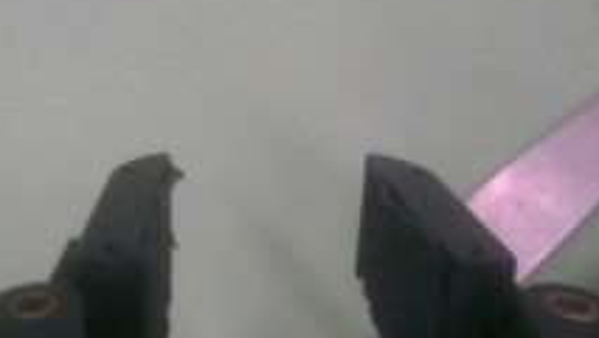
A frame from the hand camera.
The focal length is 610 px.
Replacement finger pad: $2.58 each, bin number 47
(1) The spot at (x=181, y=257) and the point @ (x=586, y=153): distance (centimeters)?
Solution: 10.1 centimeters
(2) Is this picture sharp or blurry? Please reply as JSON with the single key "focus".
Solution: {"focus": "blurry"}
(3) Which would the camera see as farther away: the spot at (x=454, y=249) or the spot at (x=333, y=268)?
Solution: the spot at (x=333, y=268)
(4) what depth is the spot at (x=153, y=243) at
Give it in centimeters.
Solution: 8.0 centimeters
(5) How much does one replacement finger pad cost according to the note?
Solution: One replacement finger pad costs $2.58.
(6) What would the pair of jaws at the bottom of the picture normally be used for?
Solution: They are normally used to grip and hold objects.
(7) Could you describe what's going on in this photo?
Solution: Two dark gripper fingers reach in from the bottom of the view, held apart with nothing between them. Behind them is a plain, pale grey surface, and a flat, shiny pinkish strip runs diagonally along the right side.
